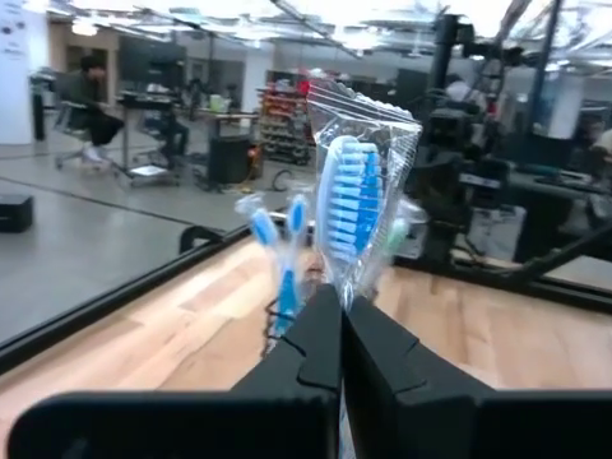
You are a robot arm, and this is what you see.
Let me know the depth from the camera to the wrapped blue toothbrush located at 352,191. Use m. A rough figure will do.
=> 0.11 metres
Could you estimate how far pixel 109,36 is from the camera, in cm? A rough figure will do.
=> 384 centimetres
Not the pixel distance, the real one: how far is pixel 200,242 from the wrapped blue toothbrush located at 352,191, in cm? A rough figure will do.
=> 60 centimetres
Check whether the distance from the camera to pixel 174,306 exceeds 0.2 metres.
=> yes
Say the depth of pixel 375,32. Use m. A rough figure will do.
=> 3.85 metres
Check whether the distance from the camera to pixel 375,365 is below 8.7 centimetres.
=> yes
